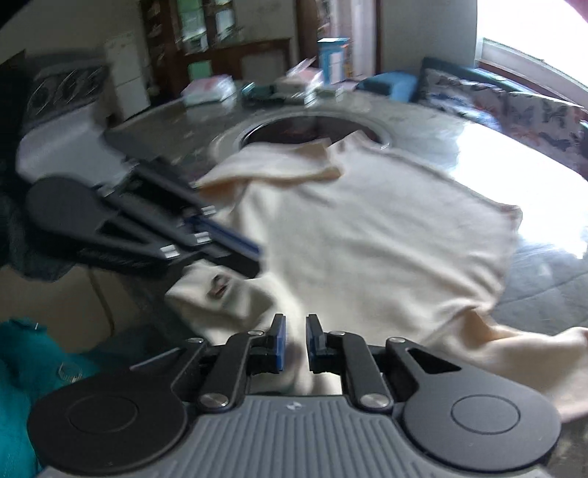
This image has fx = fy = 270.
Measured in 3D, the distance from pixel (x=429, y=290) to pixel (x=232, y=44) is 2.883m.
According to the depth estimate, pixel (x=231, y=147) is 0.424m from the camera.
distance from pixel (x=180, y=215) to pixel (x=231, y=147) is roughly 0.291m
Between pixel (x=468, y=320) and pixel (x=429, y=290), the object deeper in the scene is pixel (x=429, y=290).
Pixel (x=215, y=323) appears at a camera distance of 0.188m.
